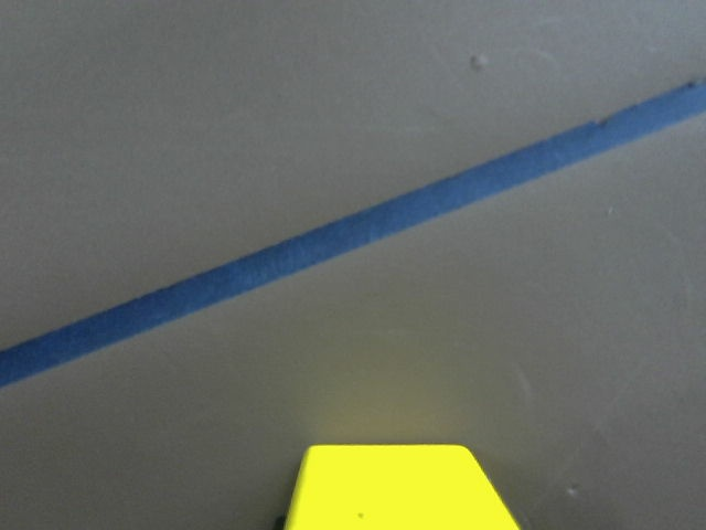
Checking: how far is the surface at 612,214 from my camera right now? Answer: About 0.165 m from the camera.
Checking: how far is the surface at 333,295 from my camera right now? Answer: About 0.163 m from the camera.
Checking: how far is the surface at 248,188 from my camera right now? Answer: About 0.161 m from the camera.
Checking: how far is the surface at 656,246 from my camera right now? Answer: About 0.166 m from the camera.
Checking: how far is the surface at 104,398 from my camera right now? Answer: About 0.160 m from the camera.
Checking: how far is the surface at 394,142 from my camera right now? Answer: About 0.163 m from the camera.
